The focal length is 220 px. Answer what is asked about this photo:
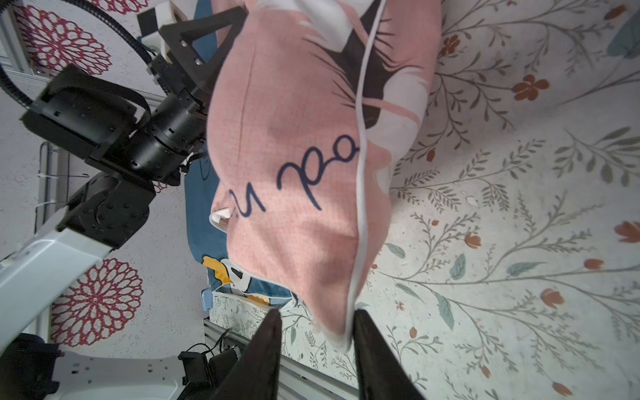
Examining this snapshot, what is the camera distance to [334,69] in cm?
11.6

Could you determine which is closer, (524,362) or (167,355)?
(524,362)

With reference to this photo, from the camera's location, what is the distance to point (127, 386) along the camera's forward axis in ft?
1.07

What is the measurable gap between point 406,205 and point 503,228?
80 millimetres

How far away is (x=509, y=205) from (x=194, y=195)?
1.954 ft

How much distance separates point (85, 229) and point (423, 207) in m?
0.34

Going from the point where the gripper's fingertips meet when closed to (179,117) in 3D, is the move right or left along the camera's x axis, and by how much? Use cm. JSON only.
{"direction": "left", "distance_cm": 14.4}

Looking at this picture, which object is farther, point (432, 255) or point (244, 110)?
point (432, 255)

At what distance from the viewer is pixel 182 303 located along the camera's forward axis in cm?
72.8

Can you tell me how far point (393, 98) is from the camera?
13.1 cm

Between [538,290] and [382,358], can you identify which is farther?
[538,290]

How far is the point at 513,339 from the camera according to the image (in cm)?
17.2

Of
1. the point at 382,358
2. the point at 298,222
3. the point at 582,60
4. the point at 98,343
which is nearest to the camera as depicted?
the point at 382,358

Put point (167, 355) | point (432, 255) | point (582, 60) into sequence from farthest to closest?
point (167, 355)
point (432, 255)
point (582, 60)

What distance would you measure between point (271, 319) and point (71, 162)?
884 millimetres

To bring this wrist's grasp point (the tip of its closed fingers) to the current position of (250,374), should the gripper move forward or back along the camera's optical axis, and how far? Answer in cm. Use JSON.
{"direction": "back", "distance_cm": 3.2}

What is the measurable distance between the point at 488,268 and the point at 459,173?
0.252ft

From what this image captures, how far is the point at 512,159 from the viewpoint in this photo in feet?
0.56

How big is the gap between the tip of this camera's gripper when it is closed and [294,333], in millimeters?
337

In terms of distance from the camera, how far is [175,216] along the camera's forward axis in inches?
30.56

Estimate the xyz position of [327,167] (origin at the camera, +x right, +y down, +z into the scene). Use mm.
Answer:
(4, -12, 96)

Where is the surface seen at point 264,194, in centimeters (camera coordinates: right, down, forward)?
(-2.2, -0.1, 9.5)

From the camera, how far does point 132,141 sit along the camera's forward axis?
0.787 feet

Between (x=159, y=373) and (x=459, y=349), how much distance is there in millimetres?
453

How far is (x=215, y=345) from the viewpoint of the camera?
0.63 m

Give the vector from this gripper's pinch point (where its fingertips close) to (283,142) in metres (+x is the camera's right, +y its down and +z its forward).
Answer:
(-0.015, -0.073, 0.002)

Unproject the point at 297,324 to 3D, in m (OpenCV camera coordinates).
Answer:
(-0.034, 0.200, 0.377)
